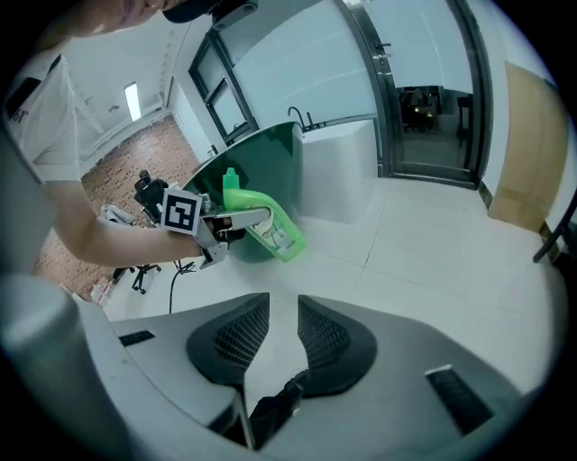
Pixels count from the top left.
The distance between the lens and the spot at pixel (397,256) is 579mm.
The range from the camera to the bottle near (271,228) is 281mm.
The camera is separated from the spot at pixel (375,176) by 1051mm.
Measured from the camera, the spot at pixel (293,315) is 574mm away.
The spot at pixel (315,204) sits 925mm from the camera.
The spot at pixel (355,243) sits 740mm from the camera.
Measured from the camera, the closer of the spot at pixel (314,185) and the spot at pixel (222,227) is the spot at pixel (222,227).
